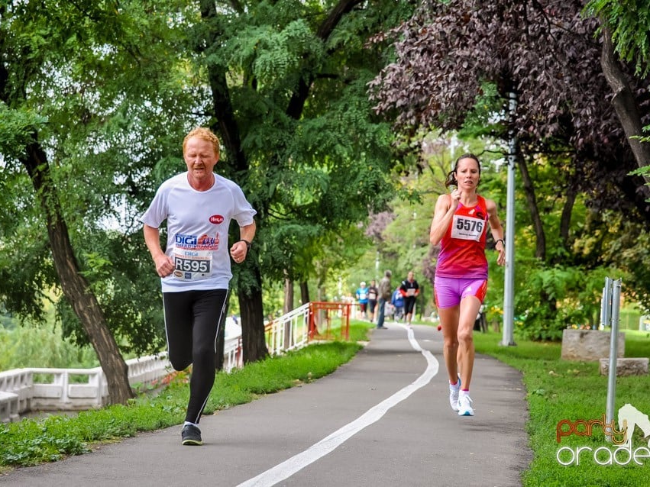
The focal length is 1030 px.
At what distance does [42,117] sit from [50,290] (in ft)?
36.4

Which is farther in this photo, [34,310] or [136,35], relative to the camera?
[34,310]

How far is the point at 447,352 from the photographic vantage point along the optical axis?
8713 mm

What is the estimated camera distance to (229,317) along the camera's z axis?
152 ft

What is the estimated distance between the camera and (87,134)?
1801cm

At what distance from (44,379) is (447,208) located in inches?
1097

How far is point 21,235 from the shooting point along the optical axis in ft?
67.6

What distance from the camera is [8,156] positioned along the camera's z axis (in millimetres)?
12954

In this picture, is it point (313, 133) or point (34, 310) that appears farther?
point (34, 310)

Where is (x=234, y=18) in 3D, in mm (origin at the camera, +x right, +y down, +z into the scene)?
(-1612, -4022, 18372)

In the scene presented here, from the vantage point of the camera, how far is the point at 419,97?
1437cm

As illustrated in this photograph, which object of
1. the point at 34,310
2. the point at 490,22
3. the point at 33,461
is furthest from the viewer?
the point at 34,310

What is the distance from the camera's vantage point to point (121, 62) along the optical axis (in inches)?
692

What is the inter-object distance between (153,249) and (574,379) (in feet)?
29.8

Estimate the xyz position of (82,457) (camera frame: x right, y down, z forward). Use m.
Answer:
(-1.56, 1.38, 6.63)

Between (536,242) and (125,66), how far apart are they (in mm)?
17572

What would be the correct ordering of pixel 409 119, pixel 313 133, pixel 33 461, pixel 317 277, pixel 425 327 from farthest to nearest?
pixel 425 327
pixel 317 277
pixel 313 133
pixel 409 119
pixel 33 461

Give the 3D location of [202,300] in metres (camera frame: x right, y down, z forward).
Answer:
(-0.85, 0.39, 7.08)

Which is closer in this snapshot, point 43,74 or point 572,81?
point 572,81

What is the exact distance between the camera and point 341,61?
20110 mm

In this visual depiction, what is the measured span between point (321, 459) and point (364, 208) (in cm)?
1315

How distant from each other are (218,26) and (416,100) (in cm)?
552

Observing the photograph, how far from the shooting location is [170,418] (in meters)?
8.66
